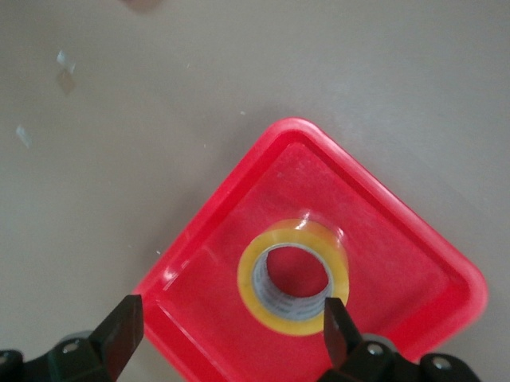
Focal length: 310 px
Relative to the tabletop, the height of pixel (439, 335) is 3.0 cm.
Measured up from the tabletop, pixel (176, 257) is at 2.6 cm.
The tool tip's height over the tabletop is 19.3 cm.
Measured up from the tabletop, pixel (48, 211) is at 0.0 cm.
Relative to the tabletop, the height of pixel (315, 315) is 4.7 cm.
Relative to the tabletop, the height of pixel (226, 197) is 2.8 cm.
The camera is 33.8 cm above the tabletop.
